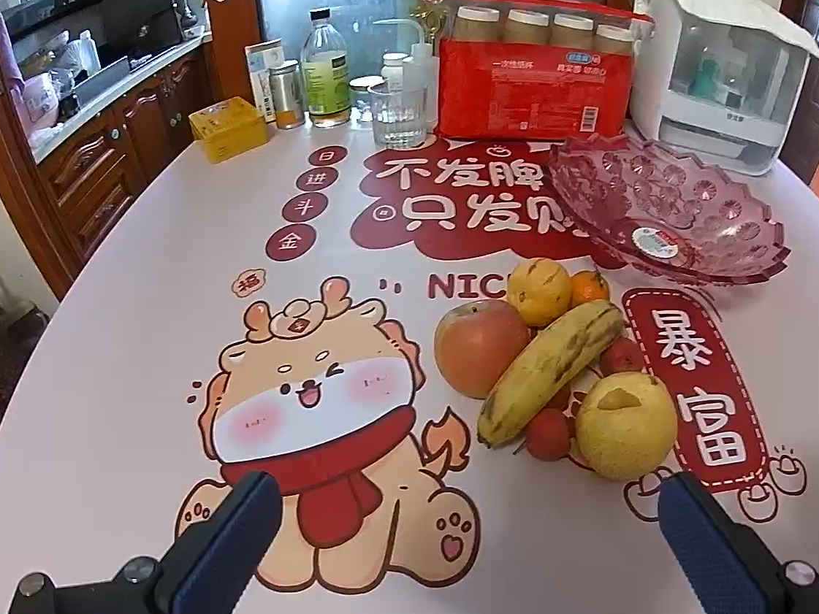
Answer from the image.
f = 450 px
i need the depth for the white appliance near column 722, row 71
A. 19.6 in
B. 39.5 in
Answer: A.
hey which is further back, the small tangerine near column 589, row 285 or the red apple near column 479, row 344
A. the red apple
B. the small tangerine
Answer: B.
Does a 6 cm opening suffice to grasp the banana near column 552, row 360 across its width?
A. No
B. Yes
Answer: B.
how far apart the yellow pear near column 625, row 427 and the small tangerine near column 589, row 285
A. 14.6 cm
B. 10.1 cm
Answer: A.
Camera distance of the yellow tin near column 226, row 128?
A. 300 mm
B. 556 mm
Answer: B.
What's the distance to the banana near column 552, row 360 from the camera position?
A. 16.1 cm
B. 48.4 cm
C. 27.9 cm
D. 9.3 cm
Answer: C.
